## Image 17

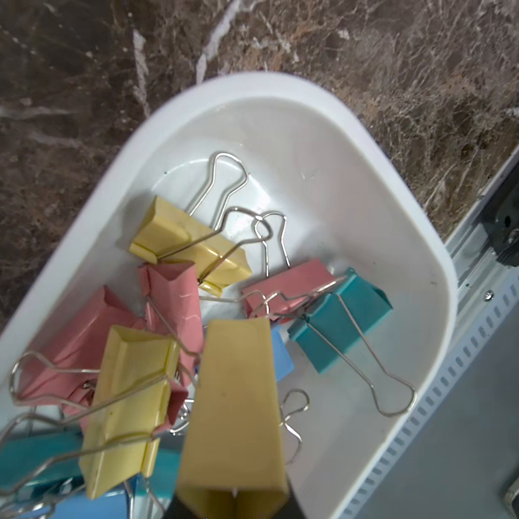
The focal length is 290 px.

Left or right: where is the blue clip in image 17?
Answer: right
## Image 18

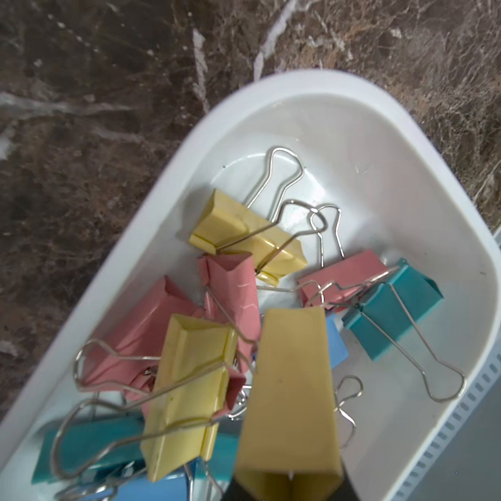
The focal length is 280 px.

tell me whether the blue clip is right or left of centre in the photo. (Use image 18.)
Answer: right
